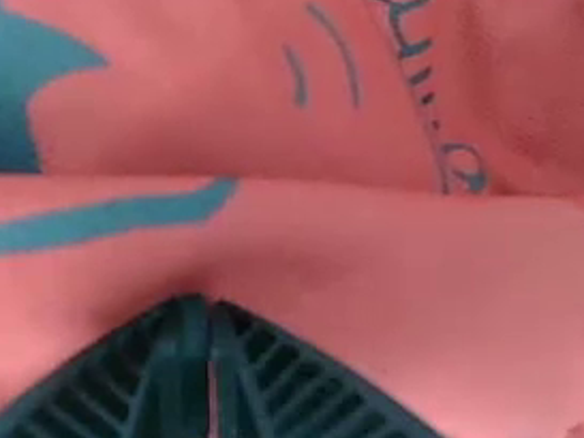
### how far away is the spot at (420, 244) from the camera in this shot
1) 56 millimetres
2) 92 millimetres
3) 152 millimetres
3) 152 millimetres

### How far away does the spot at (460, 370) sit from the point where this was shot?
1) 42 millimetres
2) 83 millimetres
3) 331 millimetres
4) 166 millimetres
4) 166 millimetres

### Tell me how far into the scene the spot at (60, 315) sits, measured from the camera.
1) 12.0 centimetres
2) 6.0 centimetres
1) 12.0 centimetres

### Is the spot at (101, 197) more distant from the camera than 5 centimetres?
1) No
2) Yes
2) Yes

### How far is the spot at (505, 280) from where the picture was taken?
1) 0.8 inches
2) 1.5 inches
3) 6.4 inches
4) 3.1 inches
3) 6.4 inches

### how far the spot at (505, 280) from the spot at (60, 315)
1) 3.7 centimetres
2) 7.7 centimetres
2) 7.7 centimetres

